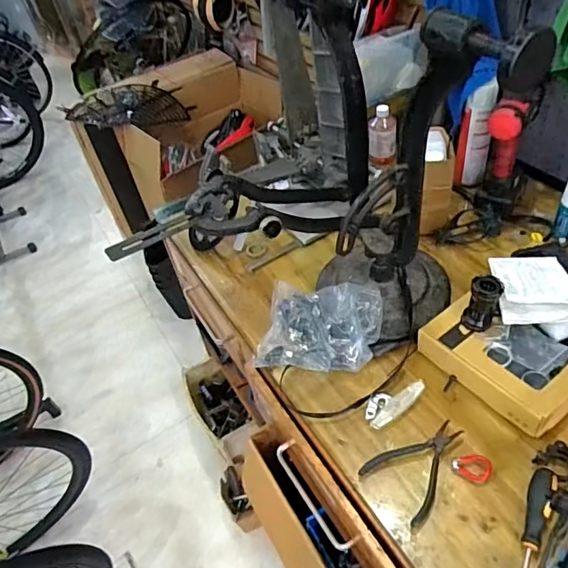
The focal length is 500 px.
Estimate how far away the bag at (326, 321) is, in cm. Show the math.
Edge pixels: (265, 334), (380, 334)
True size across the line of sight ≈ 20.3 cm
Size in pixels = 380 - 265 = 115 px
Distance from the camera = focal length * true size / size in pixels = 500 * 20.3 / 115 = 88.3 cm
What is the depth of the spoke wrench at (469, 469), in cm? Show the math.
Edge pixels: (452, 469), (492, 469)
True size across the line of sight ≈ 5.7 cm
Size in pixels = 492 - 452 = 40 px
Distance from the camera = focal length * true size / size in pixels = 500 * 5.7 / 40 = 71.2 cm
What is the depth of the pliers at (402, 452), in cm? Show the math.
Edge pixels: (448, 420), (411, 531)
True size across the line of sight ≈ 16.6 cm
Size in pixels = sqrt((448 - 411)^2 + (531 - 420)^2) = 117 px
Distance from the camera = focal length * true size / size in pixels = 500 * 16.6 / 117 = 70.9 cm
